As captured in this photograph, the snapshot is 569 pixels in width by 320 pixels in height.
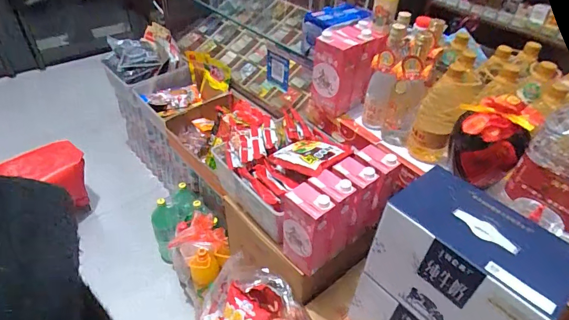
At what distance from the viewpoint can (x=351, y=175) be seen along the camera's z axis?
826mm

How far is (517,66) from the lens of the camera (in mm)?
842

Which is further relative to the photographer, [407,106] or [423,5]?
[423,5]

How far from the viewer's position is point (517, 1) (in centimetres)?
150.4

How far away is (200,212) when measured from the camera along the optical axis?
52.84 inches

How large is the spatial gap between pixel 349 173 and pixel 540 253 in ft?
1.255

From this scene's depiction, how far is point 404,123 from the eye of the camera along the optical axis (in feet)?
2.927

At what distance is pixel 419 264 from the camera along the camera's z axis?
62.8 cm

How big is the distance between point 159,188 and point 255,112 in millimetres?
892

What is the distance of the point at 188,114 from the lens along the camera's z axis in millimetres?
1505

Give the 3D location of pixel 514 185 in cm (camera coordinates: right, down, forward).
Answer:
(43.1, 4.8, 68.6)

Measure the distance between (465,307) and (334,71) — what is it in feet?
1.934

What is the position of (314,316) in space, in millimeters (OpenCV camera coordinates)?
(76, 395, 927)

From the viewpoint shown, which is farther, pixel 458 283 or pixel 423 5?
pixel 423 5

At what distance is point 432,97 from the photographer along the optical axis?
81.5 centimetres

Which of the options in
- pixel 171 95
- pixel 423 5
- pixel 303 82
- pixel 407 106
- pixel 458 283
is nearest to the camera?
pixel 458 283

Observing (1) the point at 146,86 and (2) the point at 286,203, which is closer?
(2) the point at 286,203

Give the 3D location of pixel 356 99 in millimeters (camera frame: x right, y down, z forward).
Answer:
(202, -170, 1035)

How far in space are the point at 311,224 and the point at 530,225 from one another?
381 mm

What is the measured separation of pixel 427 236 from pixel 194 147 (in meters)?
0.986

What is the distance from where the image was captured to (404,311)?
2.369 ft

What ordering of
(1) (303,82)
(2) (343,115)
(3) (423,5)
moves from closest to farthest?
(2) (343,115)
(1) (303,82)
(3) (423,5)

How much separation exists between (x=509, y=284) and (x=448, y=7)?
1648mm
